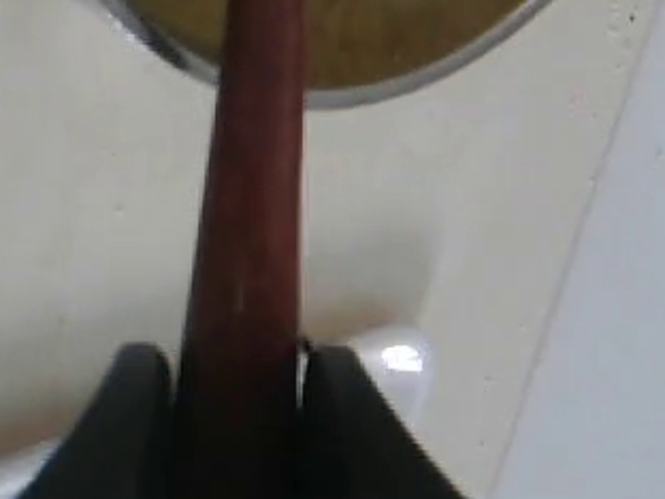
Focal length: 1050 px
Is the distance from the camera to the point at (x=18, y=161) smaller than the distance from the camera to the point at (x=446, y=265)?
Answer: Yes
distance camera the point at (x=435, y=92)
Measure in m. Just the number.
Answer: 0.292
In this image, which is closer: the point at (x=636, y=427) or the point at (x=348, y=472)?
Answer: point at (x=348, y=472)
What depth would a depth sensor at the camera report for the point at (x=369, y=39) (m)? Just the number.
Answer: 0.162
How far into the scene is the point at (x=192, y=22), counting from the camera (m)? Just the number.
Answer: 0.138
how far apart the point at (x=435, y=92) and the point at (x=369, y=39)
Measure in m. Just the number.
Answer: 0.132
